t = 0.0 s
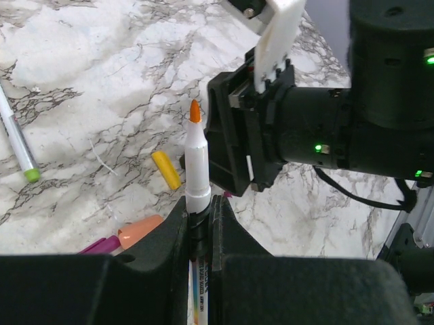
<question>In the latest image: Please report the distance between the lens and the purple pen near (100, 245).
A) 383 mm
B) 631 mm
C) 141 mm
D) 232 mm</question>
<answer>D) 232 mm</answer>
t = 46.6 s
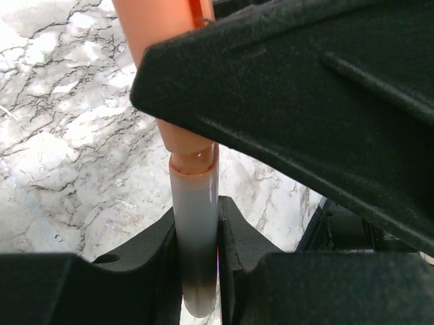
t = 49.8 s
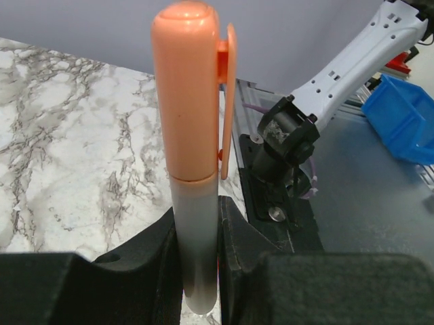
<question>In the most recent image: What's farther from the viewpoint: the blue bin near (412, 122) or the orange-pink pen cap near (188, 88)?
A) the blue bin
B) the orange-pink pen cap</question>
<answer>A) the blue bin</answer>
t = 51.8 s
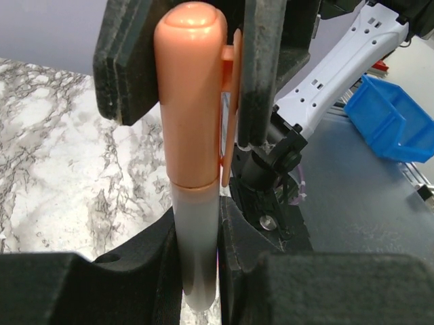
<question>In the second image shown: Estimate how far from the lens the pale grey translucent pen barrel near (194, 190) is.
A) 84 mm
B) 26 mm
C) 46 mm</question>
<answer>A) 84 mm</answer>
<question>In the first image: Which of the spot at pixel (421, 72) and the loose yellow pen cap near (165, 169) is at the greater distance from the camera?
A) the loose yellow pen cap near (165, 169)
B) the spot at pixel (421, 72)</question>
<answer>A) the loose yellow pen cap near (165, 169)</answer>
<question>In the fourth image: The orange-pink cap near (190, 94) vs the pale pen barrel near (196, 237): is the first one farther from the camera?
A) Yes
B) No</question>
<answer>B) No</answer>
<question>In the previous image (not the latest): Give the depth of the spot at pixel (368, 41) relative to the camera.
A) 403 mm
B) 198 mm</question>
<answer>A) 403 mm</answer>
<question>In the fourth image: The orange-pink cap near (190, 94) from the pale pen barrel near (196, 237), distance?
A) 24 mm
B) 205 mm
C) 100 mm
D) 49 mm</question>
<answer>D) 49 mm</answer>
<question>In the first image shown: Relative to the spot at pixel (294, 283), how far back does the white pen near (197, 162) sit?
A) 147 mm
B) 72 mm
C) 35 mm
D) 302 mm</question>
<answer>B) 72 mm</answer>
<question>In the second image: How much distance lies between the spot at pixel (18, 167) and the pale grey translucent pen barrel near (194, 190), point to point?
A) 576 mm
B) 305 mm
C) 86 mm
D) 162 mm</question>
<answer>D) 162 mm</answer>
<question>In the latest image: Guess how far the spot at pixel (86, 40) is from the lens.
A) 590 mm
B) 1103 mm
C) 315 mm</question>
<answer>A) 590 mm</answer>
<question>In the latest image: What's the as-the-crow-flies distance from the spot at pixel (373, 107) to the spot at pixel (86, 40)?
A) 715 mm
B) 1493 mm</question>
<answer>A) 715 mm</answer>
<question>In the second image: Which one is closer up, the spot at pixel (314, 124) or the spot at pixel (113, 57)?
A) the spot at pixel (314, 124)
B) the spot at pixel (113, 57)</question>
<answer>A) the spot at pixel (314, 124)</answer>
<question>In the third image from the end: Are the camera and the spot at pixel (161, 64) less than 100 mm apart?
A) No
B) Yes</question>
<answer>B) Yes</answer>
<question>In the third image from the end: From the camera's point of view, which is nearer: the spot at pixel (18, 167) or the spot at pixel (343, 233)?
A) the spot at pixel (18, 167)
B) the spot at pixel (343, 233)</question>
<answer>A) the spot at pixel (18, 167)</answer>
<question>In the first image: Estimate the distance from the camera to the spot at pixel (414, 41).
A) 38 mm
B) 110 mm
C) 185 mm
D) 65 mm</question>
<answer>B) 110 mm</answer>
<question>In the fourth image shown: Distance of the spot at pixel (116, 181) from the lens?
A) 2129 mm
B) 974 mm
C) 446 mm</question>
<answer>C) 446 mm</answer>
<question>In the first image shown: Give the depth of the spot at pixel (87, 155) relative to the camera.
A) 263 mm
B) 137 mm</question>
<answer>A) 263 mm</answer>
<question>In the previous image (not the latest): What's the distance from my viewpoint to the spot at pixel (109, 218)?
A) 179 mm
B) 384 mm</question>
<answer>B) 384 mm</answer>
